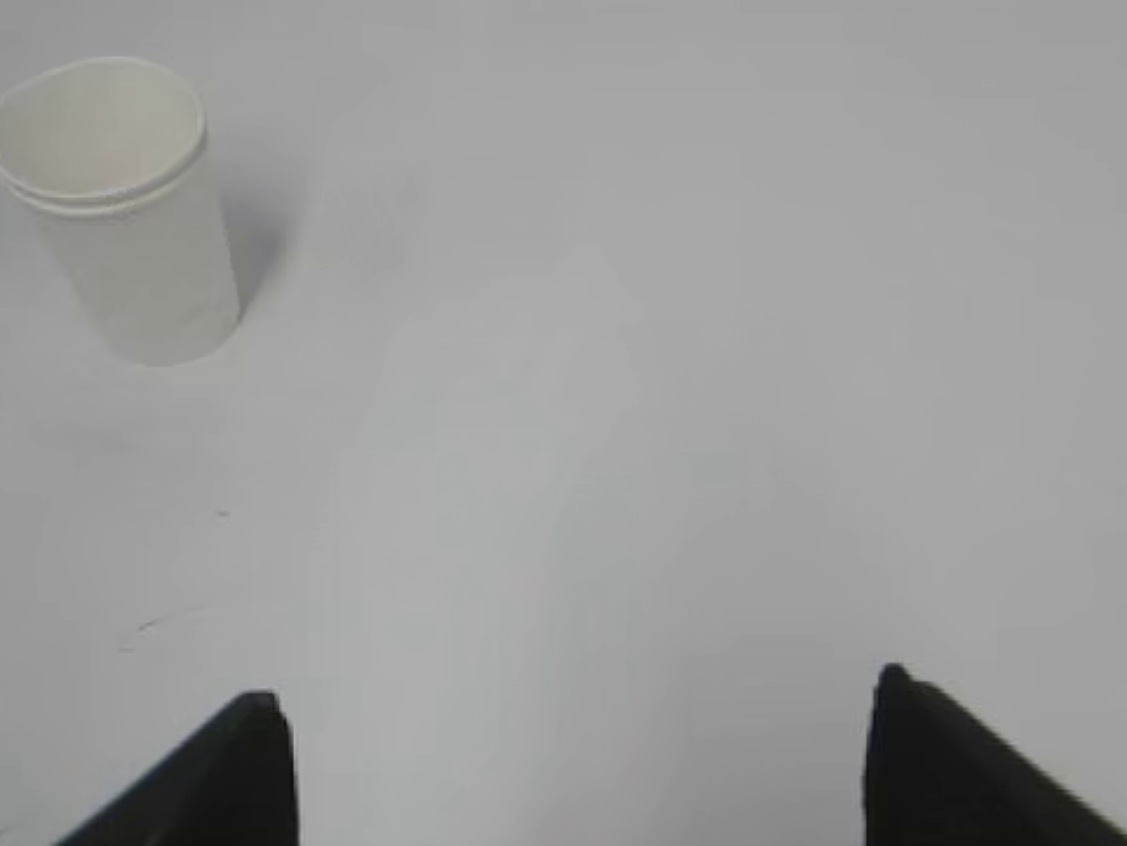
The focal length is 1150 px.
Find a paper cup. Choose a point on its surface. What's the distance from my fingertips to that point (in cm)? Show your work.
Where the fingertips would meet: pixel (581, 763), depth ≈ 12.1 cm
Paper cup: pixel (99, 139), depth ≈ 41.7 cm
Ahead = object depth - fingertip depth = 41.7 - 12.1 = 29.6 cm
Right of the fingertips ≈ -17.6 cm
Down from the fingertips ≈ -16.2 cm
Total distance = √(ahead² + right² + down²) = √(29.6² + (-17.6)² + (-16.2)²) = 38.1 cm
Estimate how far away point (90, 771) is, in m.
0.345
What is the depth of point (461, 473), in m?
0.412
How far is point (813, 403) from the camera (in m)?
0.435
